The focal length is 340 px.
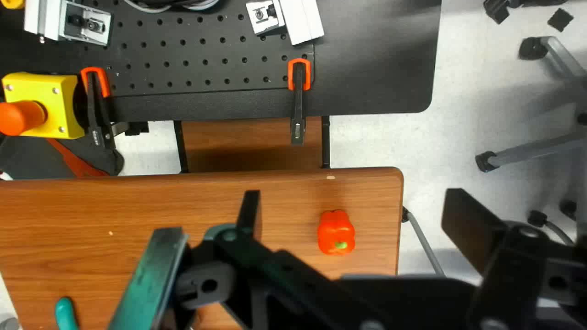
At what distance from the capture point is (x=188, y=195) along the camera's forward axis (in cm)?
45.4

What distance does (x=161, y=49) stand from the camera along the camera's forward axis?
1.374ft

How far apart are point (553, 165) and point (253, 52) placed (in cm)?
142.5

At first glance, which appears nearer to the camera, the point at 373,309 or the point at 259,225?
the point at 373,309

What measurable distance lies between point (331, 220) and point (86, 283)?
0.383 m

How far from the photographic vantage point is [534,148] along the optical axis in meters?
1.217

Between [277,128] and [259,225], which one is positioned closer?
[259,225]

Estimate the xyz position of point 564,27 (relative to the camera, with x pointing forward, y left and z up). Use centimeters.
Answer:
(117.2, -94.2, 48.3)

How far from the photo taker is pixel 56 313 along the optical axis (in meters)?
0.509

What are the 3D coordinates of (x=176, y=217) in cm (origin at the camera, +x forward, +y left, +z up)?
(46.6, 16.3, -7.2)

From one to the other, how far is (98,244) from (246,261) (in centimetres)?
47.6

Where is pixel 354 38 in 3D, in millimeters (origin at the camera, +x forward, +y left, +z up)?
(412, -74, 156)

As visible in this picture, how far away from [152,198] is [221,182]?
10.0cm

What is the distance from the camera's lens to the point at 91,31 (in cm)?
41.4

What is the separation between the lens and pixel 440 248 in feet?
4.825

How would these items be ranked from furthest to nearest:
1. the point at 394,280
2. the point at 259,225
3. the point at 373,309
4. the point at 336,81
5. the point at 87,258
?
the point at 87,258 → the point at 336,81 → the point at 259,225 → the point at 394,280 → the point at 373,309

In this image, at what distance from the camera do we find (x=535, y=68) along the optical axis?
122.7 cm

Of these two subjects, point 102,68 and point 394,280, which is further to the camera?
point 102,68

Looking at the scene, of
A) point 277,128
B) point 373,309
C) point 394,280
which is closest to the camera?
point 373,309

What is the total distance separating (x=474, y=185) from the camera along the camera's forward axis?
137.9 centimetres

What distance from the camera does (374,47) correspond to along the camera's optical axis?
41.5 centimetres

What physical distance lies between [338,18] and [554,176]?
1384 millimetres
